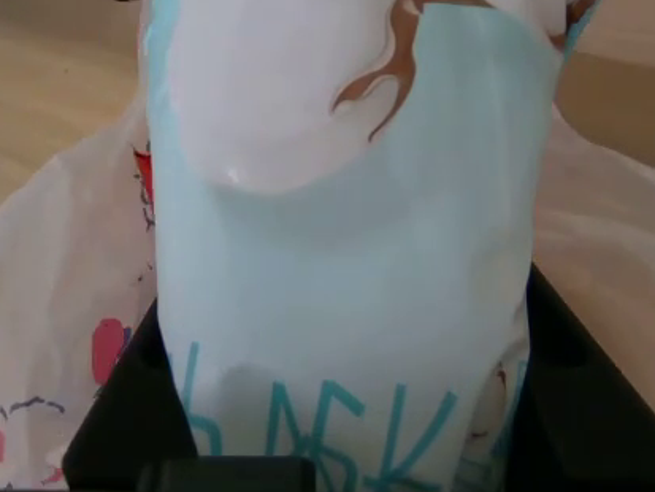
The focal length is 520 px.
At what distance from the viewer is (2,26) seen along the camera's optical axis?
51.2 centimetres

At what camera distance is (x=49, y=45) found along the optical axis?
0.482 meters

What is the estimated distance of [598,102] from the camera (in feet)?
1.244

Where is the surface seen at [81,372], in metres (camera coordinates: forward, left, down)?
(0.174, 0.083, 0.043)

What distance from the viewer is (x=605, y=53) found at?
376 millimetres

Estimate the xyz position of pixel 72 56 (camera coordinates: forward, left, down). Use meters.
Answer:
(0.467, 0.236, -0.176)

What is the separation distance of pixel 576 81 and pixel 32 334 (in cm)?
39.3

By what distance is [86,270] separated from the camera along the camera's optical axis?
191mm

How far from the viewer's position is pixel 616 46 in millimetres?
370

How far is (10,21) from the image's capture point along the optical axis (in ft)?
1.692

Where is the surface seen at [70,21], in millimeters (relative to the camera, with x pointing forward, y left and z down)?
(508, 259, -227)

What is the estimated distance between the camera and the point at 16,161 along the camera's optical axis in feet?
1.250

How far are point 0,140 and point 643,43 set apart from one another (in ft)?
1.573

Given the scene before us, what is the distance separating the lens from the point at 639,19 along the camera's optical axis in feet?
1.155
